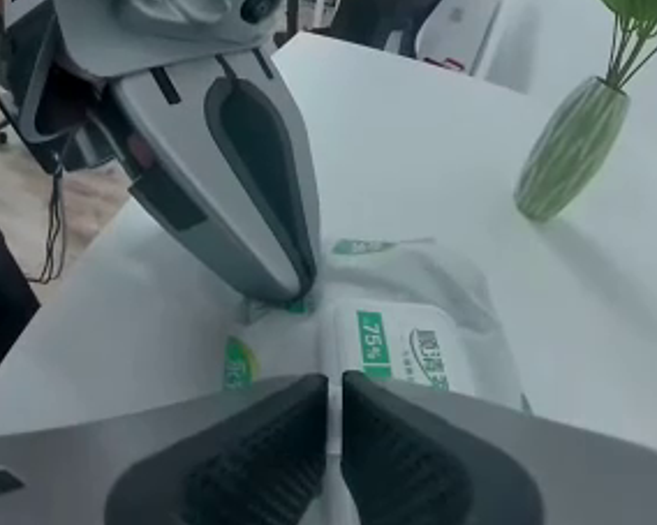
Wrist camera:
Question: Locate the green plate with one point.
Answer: I don't see the green plate anywhere in the frame.

